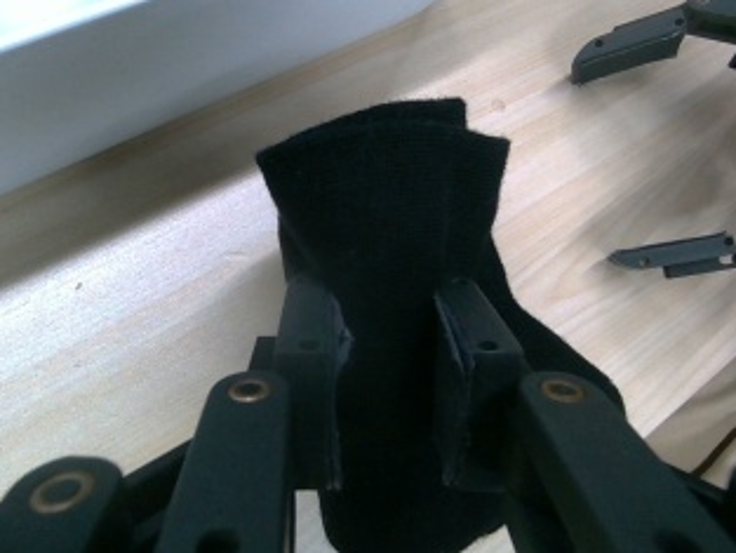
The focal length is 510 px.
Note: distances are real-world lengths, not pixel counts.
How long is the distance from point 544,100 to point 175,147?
0.507 ft

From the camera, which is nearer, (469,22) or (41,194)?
(41,194)

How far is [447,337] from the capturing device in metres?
0.085

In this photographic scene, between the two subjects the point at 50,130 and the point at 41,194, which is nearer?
the point at 50,130

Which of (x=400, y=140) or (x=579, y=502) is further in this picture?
(x=400, y=140)

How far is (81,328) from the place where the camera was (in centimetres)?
14.9

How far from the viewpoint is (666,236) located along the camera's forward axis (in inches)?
9.44

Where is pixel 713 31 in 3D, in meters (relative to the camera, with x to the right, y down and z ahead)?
(0.129, -0.092, 0.201)

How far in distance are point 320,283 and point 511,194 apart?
0.454ft

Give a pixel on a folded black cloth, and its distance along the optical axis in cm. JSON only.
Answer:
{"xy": [384, 288], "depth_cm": 9.5}

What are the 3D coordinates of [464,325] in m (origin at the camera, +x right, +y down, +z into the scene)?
(0.015, 0.008, 0.084)

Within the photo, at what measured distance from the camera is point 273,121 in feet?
0.588

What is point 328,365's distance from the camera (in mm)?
75

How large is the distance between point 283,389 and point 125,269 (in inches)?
4.33

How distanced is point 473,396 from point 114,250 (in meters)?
0.126

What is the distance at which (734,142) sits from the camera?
0.863 feet

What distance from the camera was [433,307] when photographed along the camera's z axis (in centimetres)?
9.6

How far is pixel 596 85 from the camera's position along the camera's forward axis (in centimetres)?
23.5
